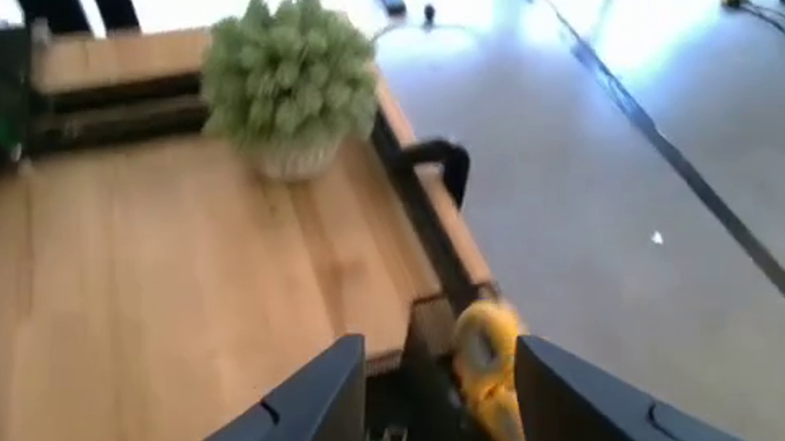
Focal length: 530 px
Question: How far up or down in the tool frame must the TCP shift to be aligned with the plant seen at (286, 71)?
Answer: 0.053 m up

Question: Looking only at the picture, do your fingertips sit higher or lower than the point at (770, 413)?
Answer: higher

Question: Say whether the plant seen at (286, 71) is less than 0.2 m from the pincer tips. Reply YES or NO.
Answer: NO

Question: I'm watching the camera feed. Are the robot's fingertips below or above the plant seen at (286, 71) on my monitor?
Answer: below

